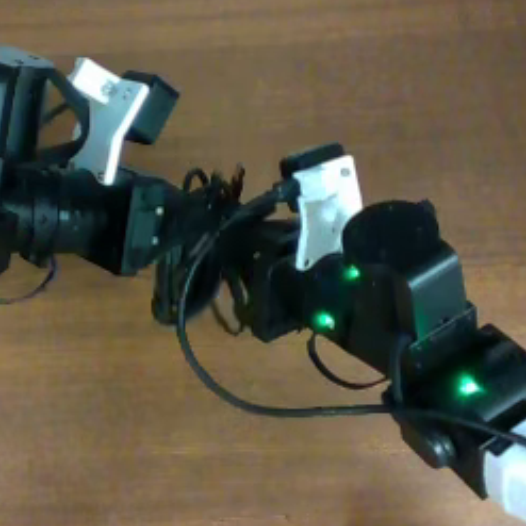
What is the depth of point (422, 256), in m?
0.555
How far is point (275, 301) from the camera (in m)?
0.677
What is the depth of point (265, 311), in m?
0.675
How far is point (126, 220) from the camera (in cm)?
61.6
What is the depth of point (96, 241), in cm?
63.4
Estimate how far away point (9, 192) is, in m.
0.592
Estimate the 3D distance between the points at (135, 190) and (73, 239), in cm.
5.2
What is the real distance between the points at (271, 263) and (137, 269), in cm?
9.7
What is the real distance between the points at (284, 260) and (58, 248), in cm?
15.5
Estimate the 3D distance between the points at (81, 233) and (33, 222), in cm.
3.6
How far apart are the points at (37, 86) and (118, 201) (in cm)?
9.6
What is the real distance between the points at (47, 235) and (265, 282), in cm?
15.4
